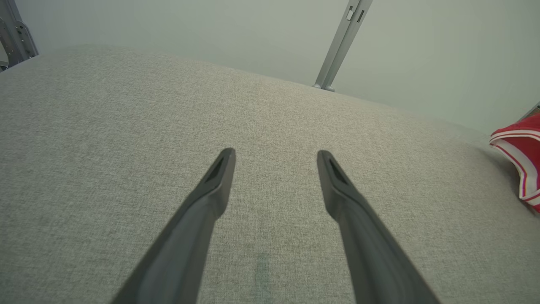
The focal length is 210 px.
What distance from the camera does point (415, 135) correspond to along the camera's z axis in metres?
0.360

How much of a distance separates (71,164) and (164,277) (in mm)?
174

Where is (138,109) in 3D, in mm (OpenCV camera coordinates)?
(-147, -53, 223)

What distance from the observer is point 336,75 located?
0.692 m

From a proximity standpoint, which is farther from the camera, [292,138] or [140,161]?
[292,138]

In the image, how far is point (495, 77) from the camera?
746 millimetres

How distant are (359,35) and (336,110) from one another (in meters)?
0.425

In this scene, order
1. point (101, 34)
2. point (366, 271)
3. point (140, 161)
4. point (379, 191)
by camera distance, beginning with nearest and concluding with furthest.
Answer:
point (366, 271), point (140, 161), point (379, 191), point (101, 34)

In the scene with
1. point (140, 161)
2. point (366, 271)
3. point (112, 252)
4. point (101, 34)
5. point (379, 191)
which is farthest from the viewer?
point (101, 34)

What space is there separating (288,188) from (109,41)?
0.633 m

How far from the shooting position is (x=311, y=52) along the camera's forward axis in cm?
61.6

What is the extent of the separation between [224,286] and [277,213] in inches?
2.74

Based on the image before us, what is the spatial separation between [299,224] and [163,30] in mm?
596

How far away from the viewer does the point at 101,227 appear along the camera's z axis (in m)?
0.138

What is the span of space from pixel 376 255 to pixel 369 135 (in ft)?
0.929

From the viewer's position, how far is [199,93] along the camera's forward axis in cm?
27.5

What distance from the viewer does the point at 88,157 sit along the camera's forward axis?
16.9 cm

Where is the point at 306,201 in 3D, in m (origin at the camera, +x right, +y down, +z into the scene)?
(0.034, 0.042, 0.197)

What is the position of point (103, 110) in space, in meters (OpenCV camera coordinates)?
(-0.177, -0.049, 0.211)

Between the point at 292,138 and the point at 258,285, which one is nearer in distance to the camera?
the point at 258,285

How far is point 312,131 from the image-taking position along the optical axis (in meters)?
0.280

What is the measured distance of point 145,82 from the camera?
10.34 inches
